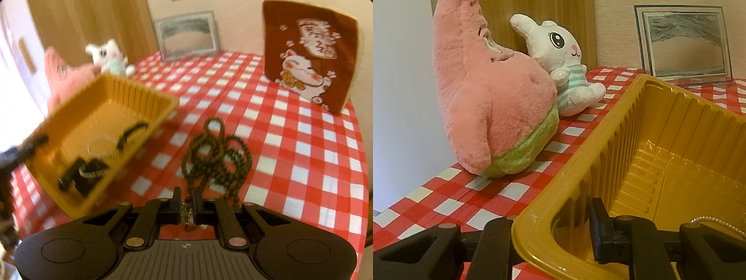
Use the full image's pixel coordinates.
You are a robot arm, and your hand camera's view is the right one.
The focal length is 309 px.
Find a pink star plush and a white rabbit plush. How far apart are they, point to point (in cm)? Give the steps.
Pink star plush: at (493, 90), depth ≈ 31.3 cm
White rabbit plush: at (563, 61), depth ≈ 48.5 cm
Difference in the image plane ≈ 9.6 cm
Depth difference = 48.5 - 31.3 = 17.2 cm
Distance = sqrt(difference in the image plane^2 + depth difference^2) = sqrt(9.6^2 + 17.2^2) = 19.7 cm
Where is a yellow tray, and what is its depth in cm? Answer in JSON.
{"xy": [700, 136], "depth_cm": 31.2}
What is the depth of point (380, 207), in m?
0.756
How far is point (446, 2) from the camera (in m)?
0.319
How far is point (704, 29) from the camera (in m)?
0.607
